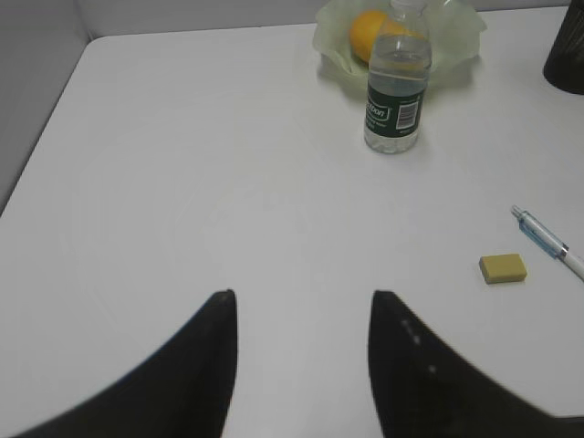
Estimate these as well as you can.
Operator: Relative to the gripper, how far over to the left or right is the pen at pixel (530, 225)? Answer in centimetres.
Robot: right by 21.1 cm
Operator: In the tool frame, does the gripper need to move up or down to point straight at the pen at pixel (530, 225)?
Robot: down
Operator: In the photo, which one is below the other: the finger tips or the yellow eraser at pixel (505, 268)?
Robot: the finger tips
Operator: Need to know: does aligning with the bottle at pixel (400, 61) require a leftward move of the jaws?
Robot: no
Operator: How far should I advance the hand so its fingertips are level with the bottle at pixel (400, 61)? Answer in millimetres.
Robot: 336 mm
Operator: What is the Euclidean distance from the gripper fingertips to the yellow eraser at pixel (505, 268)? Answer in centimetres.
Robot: 31.6 cm
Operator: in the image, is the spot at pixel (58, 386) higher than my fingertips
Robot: no
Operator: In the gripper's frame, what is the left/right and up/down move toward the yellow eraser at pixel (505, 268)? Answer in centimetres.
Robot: right by 17.6 cm, then down by 11.2 cm
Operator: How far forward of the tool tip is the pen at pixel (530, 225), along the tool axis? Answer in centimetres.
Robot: 27.7 cm
